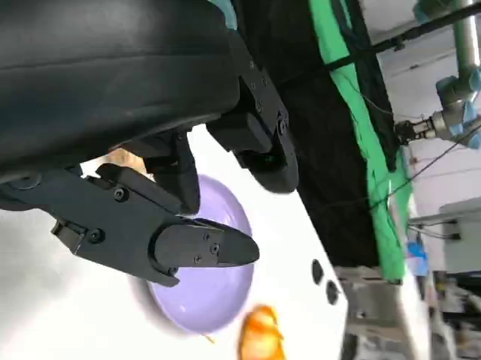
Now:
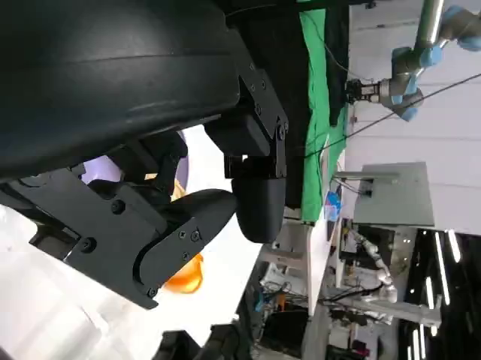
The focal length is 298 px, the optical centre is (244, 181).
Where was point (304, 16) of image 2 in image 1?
[335, 74]
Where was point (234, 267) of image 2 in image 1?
[319, 344]
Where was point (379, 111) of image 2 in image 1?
[438, 146]
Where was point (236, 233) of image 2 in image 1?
[313, 303]
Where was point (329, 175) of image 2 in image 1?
[403, 224]
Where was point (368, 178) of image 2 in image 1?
[450, 220]
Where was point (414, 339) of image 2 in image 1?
out of view
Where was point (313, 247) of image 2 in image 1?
[407, 310]
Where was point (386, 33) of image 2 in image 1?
[422, 72]
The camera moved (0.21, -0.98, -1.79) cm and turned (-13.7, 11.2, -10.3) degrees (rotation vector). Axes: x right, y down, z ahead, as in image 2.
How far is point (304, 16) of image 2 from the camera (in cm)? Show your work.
In image 1: (335, 74)
Lens distortion: small
Without the rotation = (335, 74) rotated by (13.7, -11.2, 10.3) degrees = (306, 7)
Shift in y = 7 - 16 = -9 px, too small to triangulate
Depth ≈ 82.2 cm
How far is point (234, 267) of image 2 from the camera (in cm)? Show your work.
In image 1: (319, 344)
Lens distortion: small
Without the rotation = (319, 344) rotated by (13.7, -11.2, 10.3) degrees = (234, 263)
Shift in y = 263 - 267 = -4 px, too small to triangulate
Depth ≈ 68.6 cm
